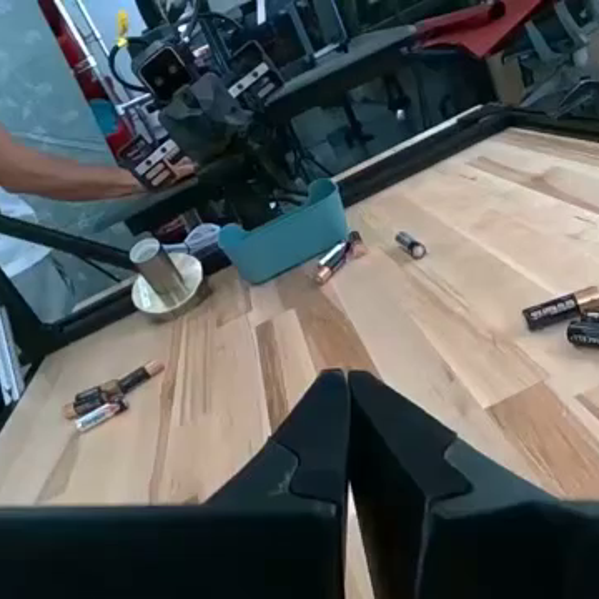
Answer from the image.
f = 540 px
Q: How far is the black copper-ended battery at <554, 310> in front of your fingers, counting only the direction they point, in m?
A: Approx. 0.230 m.
Q: How far must I translate sideways so my jaws align with the black copper-ended battery at <554, 310>, in m?
A: Right 0.153 m.
